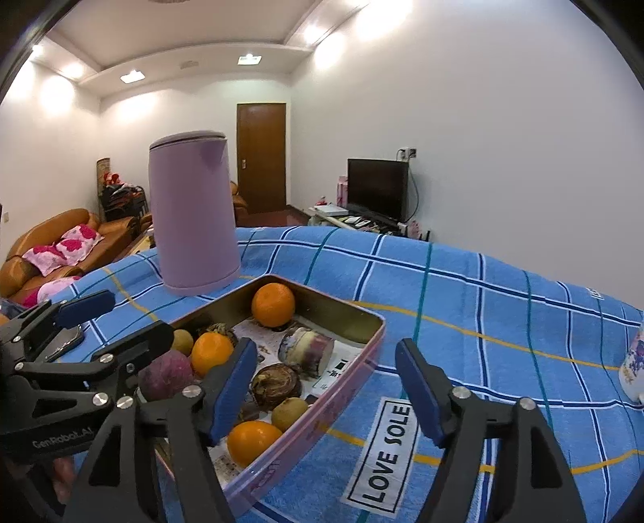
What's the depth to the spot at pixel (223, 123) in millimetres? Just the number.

3329

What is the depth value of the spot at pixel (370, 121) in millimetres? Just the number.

1904

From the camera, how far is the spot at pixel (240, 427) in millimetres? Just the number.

125

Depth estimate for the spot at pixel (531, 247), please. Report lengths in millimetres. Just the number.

934

